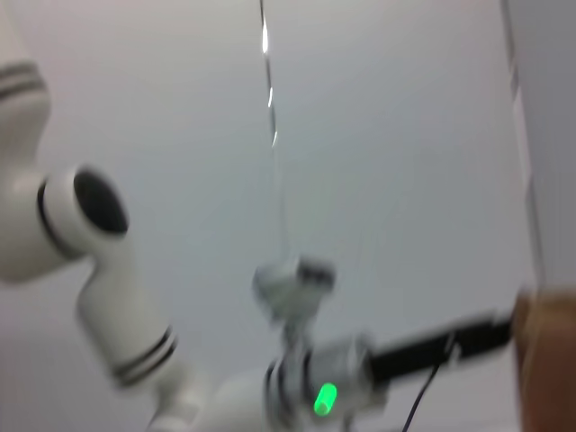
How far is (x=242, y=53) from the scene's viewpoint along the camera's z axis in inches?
33.31

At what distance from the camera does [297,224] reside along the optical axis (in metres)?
0.843

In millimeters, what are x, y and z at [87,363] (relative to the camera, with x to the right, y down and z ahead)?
(-292, 207, 779)

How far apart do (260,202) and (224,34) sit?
0.866 feet

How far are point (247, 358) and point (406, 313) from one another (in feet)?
0.838

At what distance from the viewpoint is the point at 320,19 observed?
86.2cm

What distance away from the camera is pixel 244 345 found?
2.701 ft

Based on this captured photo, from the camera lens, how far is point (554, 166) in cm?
84.4

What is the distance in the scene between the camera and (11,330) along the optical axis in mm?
770

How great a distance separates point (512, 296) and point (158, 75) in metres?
0.653

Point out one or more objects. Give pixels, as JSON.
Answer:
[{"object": "green light", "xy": [325, 396]}]

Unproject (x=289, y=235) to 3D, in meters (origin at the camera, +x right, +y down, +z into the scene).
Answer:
(-0.007, 0.028, 0.841)

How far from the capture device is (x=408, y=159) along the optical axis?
87.0cm

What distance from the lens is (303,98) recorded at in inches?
33.64

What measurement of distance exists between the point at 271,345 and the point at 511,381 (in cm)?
38.6
